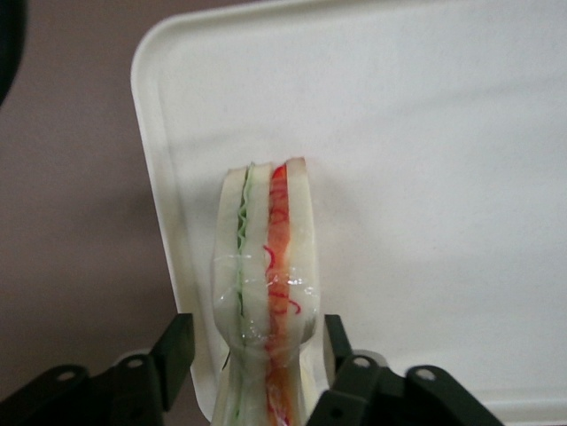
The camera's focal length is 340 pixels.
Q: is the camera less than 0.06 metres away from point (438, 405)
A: no
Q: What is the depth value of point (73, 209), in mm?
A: 219 millimetres
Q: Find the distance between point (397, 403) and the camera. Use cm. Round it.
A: 10 centimetres
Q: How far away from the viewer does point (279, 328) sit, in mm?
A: 143 millimetres
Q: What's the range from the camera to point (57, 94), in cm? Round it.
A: 20 centimetres
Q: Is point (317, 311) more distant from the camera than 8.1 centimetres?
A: yes
